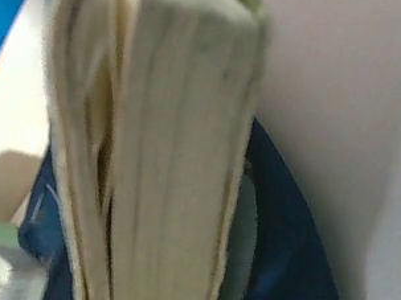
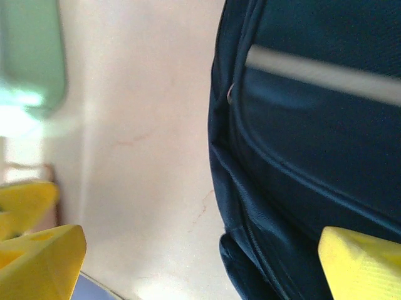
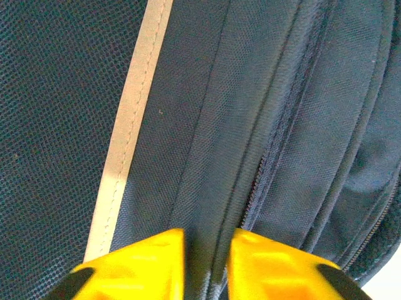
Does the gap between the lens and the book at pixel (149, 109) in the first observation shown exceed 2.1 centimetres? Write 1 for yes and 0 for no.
1
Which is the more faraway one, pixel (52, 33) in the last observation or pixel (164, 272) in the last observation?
pixel (52, 33) in the last observation
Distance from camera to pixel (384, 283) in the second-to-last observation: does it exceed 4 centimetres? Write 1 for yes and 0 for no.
1
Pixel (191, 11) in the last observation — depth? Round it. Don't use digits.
ten centimetres
